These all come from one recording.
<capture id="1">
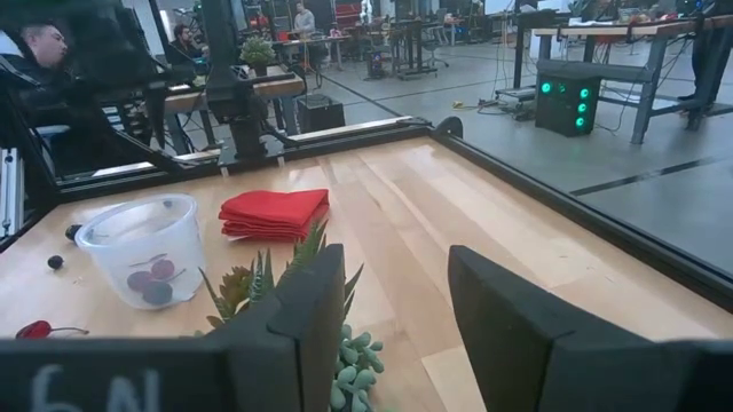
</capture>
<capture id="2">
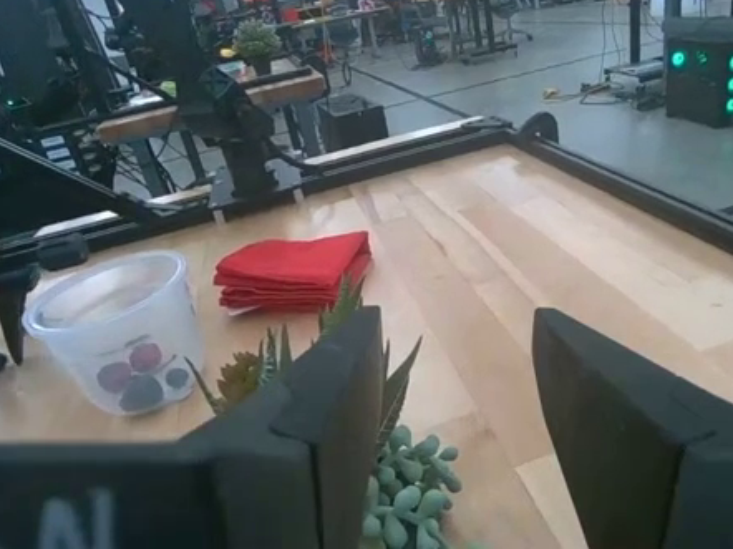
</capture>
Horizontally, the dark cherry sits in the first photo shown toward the left.
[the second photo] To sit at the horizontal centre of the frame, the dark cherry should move right.
